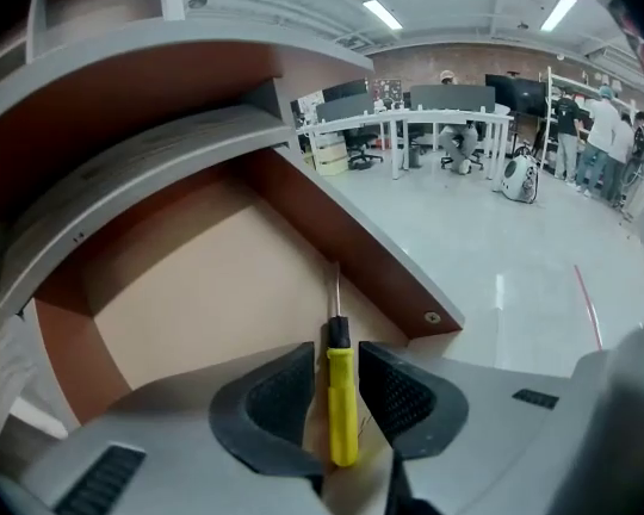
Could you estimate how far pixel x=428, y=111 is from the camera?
1.303 meters.
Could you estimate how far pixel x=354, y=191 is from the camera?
2.034 meters.
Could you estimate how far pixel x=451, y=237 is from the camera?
1.041 meters.
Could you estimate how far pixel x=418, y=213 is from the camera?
1.361 meters.
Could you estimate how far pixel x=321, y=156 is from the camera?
2.632 meters.
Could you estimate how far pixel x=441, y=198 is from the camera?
1.487 meters.
